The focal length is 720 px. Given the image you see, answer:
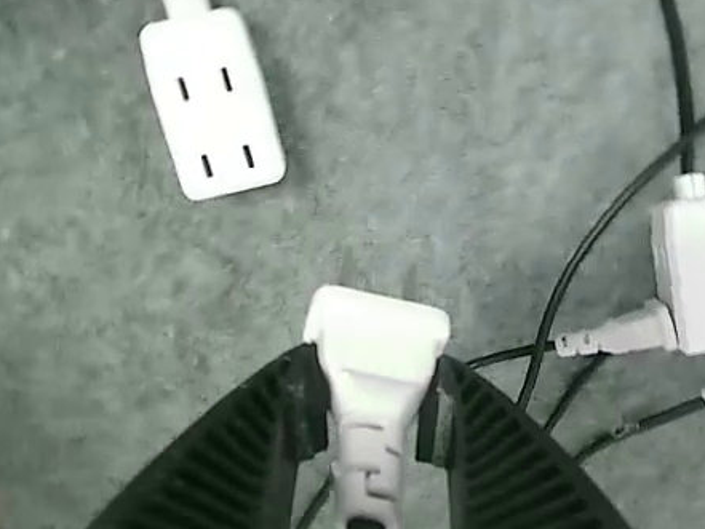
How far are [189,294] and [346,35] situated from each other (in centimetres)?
9.8

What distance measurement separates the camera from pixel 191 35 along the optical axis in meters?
0.20

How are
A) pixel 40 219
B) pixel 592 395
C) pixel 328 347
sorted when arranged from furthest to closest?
pixel 592 395 → pixel 40 219 → pixel 328 347

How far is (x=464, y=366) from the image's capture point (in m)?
0.13

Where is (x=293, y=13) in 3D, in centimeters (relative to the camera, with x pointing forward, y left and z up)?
(21.5, 1.7, 7.4)

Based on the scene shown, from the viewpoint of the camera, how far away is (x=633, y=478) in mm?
281

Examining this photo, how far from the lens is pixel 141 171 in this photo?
23.1 centimetres

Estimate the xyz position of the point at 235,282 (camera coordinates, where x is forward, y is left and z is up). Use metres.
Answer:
(0.244, 0.038, -0.006)

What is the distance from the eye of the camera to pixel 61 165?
22.9cm

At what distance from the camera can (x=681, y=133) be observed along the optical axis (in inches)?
9.04

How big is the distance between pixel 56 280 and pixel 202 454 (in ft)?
0.52

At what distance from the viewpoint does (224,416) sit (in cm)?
11.0

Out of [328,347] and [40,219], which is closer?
[328,347]

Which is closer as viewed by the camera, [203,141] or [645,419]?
[203,141]

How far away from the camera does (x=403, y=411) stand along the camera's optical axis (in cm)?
12.5

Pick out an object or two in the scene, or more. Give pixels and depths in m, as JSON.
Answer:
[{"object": "white two-prong plug", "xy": [376, 341], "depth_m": 0.127}, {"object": "outlet block", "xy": [211, 101], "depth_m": 0.204}]

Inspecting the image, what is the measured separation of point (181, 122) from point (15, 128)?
2.23 inches

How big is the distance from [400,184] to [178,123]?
0.233 ft
